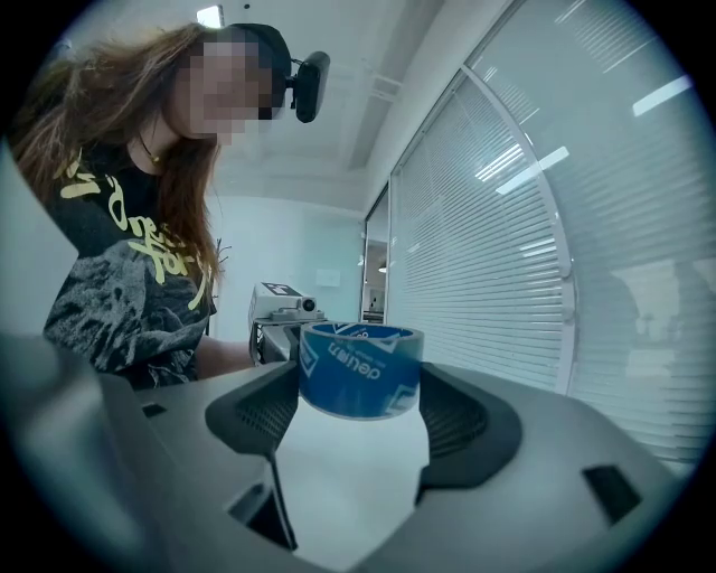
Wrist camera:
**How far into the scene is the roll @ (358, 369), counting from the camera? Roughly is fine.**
Roughly 3 in.

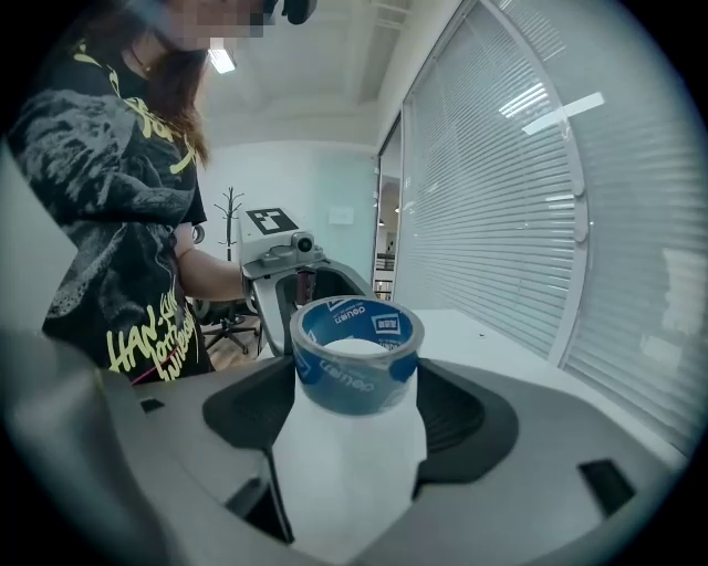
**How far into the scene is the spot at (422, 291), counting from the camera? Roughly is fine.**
Roughly 35 in.

